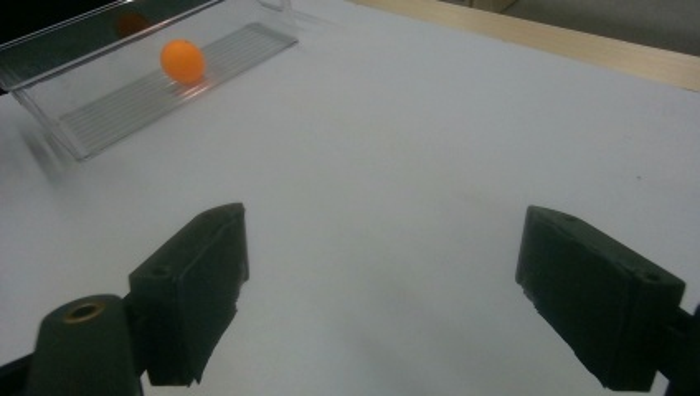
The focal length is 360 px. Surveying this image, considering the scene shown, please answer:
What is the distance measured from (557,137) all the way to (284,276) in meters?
0.215

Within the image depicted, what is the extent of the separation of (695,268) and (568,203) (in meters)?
0.066

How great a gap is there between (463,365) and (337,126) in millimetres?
199

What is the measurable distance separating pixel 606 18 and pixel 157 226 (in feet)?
5.754

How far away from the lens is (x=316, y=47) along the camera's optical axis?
39.2 centimetres

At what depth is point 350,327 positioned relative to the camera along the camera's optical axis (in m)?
0.188

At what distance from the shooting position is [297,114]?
0.315 meters

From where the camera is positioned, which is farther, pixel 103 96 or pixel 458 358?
pixel 103 96

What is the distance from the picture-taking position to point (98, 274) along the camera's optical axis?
0.228 meters

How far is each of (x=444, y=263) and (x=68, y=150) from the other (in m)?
0.315

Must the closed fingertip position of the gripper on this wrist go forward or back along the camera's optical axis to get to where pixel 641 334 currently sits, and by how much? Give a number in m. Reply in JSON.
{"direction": "back", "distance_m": 0.048}

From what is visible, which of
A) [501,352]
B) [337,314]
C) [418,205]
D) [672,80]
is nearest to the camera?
[501,352]

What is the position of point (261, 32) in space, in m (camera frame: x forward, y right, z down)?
(0.421, -0.103, -0.195)

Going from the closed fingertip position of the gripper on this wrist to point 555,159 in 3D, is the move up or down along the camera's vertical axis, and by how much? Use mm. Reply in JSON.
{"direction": "up", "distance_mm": 33}

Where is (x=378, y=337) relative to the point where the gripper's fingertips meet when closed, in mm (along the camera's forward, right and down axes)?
(71, 6, 65)

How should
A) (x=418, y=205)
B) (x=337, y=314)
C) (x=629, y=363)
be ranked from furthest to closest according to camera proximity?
1. (x=418, y=205)
2. (x=337, y=314)
3. (x=629, y=363)

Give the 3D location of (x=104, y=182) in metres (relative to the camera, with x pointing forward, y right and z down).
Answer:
(0.286, -0.197, -0.012)

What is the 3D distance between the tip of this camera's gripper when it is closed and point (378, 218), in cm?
12.0

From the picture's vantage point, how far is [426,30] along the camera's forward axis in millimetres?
386

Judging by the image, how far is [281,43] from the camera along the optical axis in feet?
1.325

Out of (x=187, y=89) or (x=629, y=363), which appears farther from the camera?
(x=187, y=89)

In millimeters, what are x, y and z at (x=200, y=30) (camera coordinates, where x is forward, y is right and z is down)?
(399, -166, -187)

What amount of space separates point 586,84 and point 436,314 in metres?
0.241

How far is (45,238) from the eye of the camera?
25.4cm

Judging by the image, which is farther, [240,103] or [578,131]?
[240,103]

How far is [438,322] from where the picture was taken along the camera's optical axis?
0.185m

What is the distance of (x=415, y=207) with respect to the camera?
23.4 centimetres
